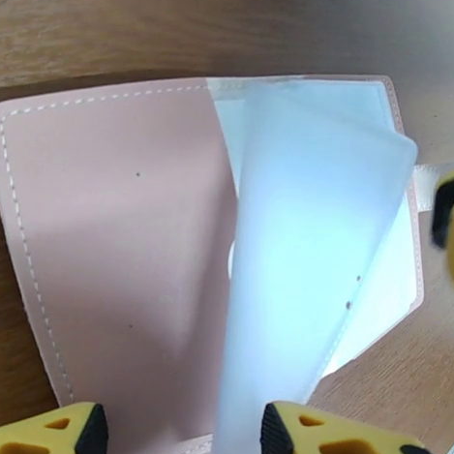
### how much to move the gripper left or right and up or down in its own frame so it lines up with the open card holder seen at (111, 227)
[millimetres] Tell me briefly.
Shift 21 mm left and 36 mm up.

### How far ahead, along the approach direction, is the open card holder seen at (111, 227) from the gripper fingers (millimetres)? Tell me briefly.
The open card holder seen at (111, 227) is 27 mm ahead.

